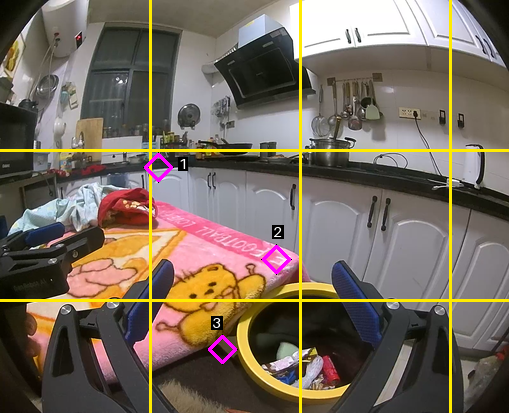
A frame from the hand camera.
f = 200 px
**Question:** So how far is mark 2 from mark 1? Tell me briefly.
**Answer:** In the real scene, mark 2 and mark 1 are separated by 153.2 cm, point to point.

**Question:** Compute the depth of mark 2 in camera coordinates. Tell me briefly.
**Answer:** Along the camera's viewing axis, mark 2 is 41.2 cm out.

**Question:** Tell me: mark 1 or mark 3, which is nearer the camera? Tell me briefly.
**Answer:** Comparing mark 1 and mark 3, the smaller distance from the camera belongs to mark 3.

